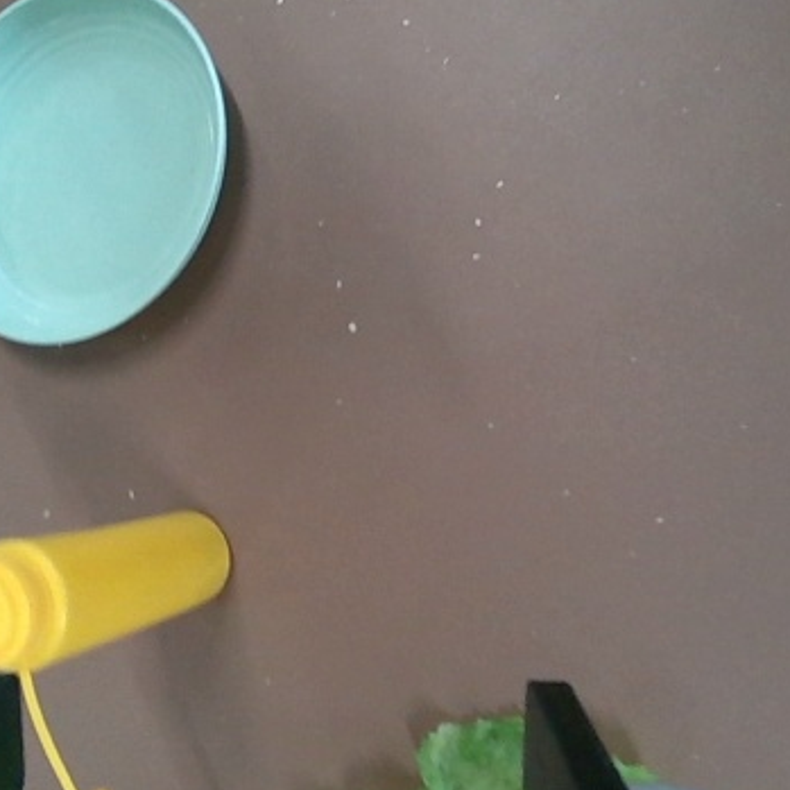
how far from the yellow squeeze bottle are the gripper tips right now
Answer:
Approximately 17.4 centimetres
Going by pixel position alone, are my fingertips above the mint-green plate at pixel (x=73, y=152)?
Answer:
No
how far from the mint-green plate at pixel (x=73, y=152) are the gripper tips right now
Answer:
Approximately 40.0 centimetres
